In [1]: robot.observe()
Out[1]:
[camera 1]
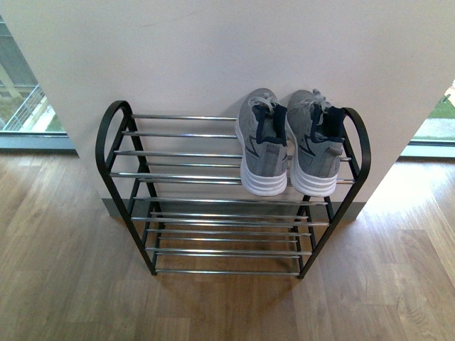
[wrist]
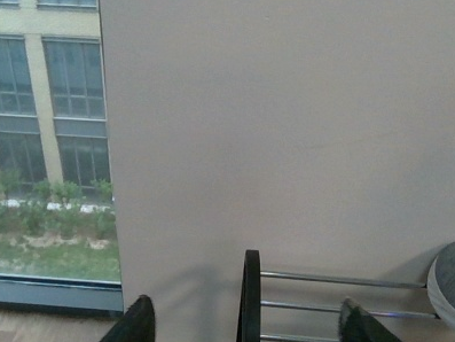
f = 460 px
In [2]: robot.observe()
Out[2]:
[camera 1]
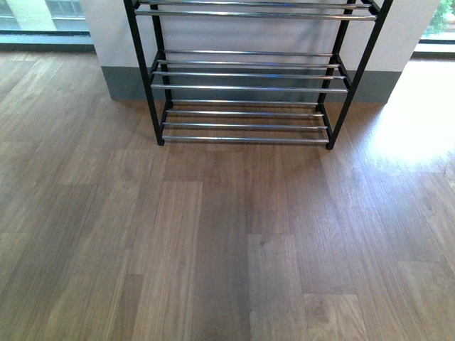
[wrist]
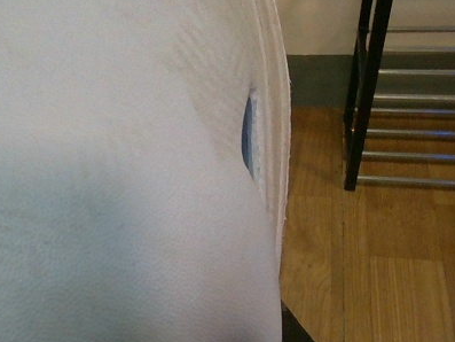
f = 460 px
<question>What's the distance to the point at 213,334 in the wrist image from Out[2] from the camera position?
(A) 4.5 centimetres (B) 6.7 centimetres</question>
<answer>(B) 6.7 centimetres</answer>
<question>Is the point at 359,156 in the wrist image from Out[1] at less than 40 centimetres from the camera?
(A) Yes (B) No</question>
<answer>(B) No</answer>
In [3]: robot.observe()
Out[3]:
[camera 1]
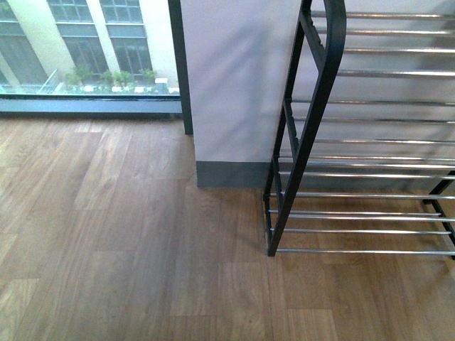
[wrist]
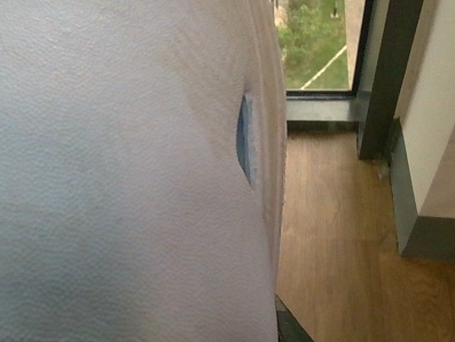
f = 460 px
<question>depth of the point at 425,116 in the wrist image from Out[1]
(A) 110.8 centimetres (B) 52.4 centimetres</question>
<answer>(B) 52.4 centimetres</answer>
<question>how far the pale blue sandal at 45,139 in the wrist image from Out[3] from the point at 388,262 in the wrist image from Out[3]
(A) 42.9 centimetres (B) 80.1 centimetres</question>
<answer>(B) 80.1 centimetres</answer>
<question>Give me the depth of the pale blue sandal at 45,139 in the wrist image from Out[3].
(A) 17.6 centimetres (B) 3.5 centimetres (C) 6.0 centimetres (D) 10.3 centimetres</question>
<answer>(C) 6.0 centimetres</answer>
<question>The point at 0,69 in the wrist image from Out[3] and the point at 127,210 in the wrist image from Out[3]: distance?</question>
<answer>2.6 centimetres</answer>
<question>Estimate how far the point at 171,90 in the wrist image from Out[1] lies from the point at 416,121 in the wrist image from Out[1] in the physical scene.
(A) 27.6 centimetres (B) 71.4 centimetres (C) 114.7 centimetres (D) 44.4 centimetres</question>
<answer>(A) 27.6 centimetres</answer>
